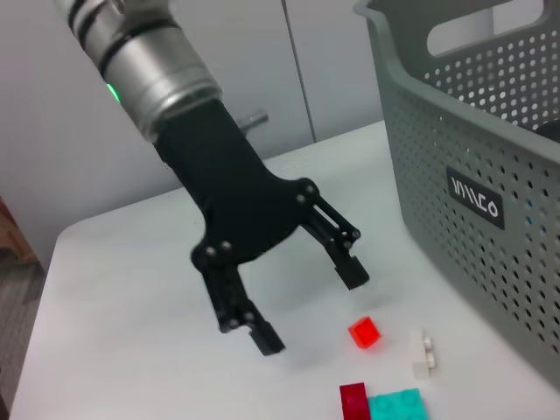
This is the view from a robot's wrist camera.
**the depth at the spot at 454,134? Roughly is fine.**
The camera is separated from the spot at 454,134 by 31 centimeters.

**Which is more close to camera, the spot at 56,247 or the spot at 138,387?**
For the spot at 56,247 versus the spot at 138,387, closer to the camera is the spot at 138,387.

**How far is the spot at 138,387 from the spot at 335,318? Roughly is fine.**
The spot at 138,387 and the spot at 335,318 sit about 16 centimeters from each other.

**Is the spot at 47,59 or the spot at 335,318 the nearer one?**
Depth-wise, of the spot at 47,59 and the spot at 335,318, the nearer is the spot at 335,318.

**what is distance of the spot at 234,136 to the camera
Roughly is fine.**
In this image, the depth of the spot at 234,136 is roughly 33 centimeters.

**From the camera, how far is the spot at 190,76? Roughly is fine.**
The spot at 190,76 sits 32 centimeters from the camera.

